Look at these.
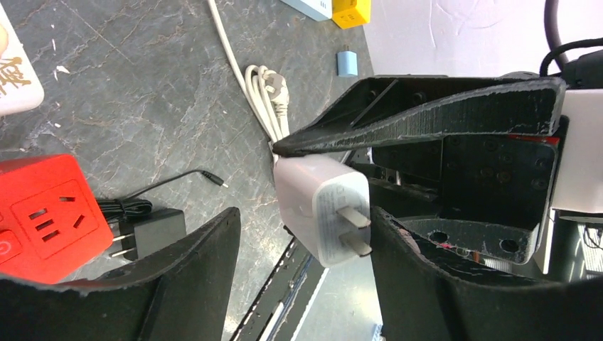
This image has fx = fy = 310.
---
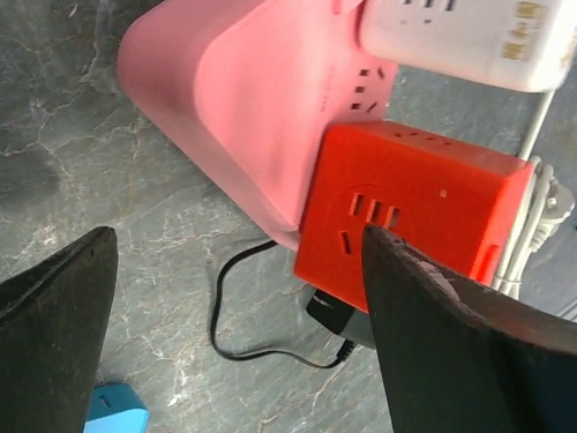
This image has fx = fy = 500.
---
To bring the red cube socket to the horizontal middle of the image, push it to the left.
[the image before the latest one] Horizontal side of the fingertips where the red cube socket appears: left
